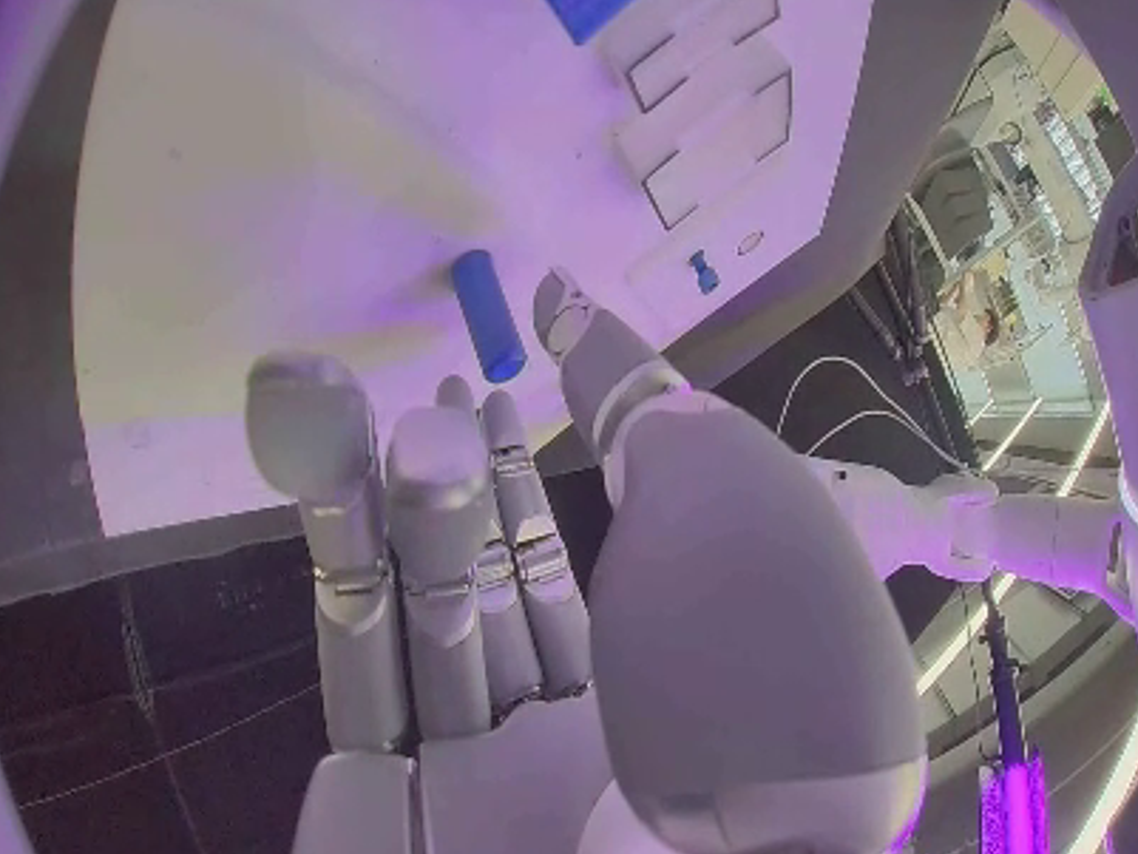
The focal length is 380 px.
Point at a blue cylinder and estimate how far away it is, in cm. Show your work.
Location: (486, 310)
Opposite edges: (467, 252), (509, 379)
Span in pixels = √((509 - 467)² + (379 - 252)²) = 134 px
True span ≈ 4.3 cm
Distance from the camera = focal length × true span / span in pixels = 380 × 4.3 / 134 = 12.2 cm
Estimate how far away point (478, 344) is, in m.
0.124
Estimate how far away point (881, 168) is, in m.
0.251
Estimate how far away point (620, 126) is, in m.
0.121
